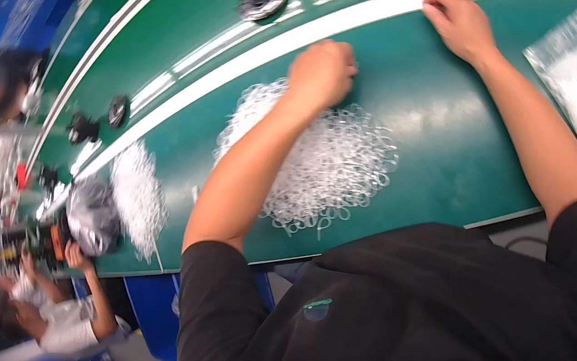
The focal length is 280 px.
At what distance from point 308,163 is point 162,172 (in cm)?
38.7

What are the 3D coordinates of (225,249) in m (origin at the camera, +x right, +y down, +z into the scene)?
(-0.078, 0.083, 0.327)

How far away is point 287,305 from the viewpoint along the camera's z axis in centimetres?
28.0

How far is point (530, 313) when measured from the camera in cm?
13.8

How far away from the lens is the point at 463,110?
33.6cm

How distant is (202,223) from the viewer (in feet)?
1.09

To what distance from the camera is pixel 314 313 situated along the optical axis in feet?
0.80

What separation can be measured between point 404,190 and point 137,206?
1.996ft

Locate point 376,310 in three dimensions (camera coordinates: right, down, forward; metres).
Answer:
(0.080, 0.119, 0.226)

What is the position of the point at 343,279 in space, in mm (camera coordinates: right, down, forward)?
(62, 113, 301)

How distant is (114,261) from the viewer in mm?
758

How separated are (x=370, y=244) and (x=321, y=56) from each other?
268 millimetres

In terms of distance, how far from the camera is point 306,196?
42.8cm

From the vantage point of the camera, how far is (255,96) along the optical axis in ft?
1.54

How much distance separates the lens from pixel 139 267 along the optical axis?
0.69 m

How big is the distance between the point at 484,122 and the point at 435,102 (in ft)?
0.26
